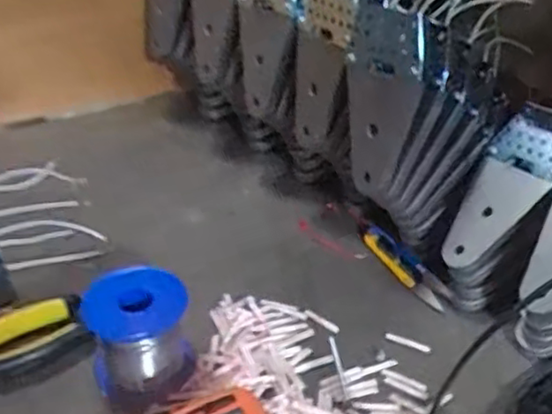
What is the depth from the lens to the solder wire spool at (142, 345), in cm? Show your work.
Opposite edges: (136, 266), (136, 408)
Actual span across the line of sight ≈ 9.4 cm
Span in the image = 408 − 266 = 142 px
Focal length ≈ 670 px
Depth = focal length × actual span ÷ span in the image = 670 × 9.4 ÷ 142 = 44.4 cm
